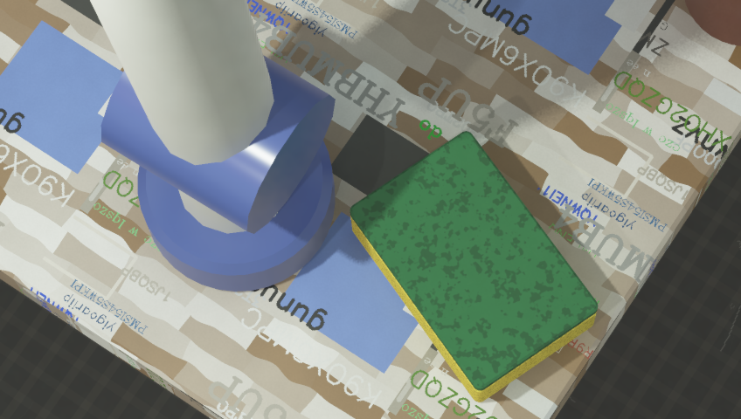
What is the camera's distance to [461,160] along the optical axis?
1059 millimetres

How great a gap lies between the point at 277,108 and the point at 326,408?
6.61 inches

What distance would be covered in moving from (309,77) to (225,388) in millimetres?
145

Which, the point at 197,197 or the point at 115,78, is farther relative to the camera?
the point at 115,78

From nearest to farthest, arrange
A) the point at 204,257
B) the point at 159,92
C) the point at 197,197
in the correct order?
the point at 159,92
the point at 197,197
the point at 204,257

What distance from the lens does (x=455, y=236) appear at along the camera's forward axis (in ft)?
3.442

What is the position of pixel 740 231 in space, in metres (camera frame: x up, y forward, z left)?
(-0.016, 1.741, -0.259)

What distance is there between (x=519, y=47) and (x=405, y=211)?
0.338ft

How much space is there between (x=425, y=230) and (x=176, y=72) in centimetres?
23.6

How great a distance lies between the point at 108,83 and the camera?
3.625ft

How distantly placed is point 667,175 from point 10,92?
11.52 inches

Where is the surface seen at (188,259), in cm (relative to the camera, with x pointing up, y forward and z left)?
(-2.1, 104.7, 7.7)

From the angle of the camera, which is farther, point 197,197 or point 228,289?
point 228,289

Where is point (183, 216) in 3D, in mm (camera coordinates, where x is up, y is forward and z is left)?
(-3, 1050, 79)

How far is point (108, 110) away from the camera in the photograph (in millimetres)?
961

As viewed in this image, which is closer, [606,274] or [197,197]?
[197,197]

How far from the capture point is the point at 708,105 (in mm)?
1095

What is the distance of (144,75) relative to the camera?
850 millimetres

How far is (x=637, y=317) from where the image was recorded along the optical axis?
1726 mm

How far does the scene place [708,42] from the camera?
43.42 inches

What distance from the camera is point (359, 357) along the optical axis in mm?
1067

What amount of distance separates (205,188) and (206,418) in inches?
30.42

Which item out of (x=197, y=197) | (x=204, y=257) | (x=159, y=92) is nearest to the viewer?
(x=159, y=92)
